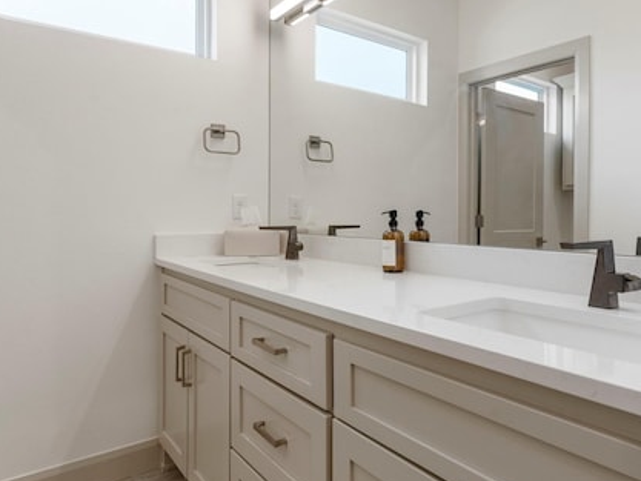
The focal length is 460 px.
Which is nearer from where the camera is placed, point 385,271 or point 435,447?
point 435,447

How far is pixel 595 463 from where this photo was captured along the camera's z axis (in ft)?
1.76

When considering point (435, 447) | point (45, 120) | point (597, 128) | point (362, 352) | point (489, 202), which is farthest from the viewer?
point (45, 120)

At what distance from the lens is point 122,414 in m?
1.99

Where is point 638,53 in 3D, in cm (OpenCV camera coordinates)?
(74, -43, 98)

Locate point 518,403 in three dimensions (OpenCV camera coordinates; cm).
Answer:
(27, 22, 61)

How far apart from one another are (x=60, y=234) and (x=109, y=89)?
594 mm

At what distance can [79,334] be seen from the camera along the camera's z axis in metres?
1.89

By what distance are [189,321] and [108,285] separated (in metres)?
0.46

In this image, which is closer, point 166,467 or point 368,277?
point 368,277

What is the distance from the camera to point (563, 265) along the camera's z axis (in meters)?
1.11

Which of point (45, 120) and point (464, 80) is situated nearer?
point (464, 80)

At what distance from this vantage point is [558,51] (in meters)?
1.12

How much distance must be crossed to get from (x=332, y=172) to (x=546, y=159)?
3.29 ft

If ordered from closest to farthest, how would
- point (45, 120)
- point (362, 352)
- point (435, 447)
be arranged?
point (435, 447), point (362, 352), point (45, 120)

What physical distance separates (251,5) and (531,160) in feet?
5.38

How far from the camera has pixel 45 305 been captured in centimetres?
181

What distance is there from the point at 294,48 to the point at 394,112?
76 centimetres

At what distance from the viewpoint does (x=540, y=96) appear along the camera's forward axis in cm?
116

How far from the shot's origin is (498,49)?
4.18ft

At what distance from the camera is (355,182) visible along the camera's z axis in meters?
1.88

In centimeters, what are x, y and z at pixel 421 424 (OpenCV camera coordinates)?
(17, 31, 77)

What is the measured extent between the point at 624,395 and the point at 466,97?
1.09m
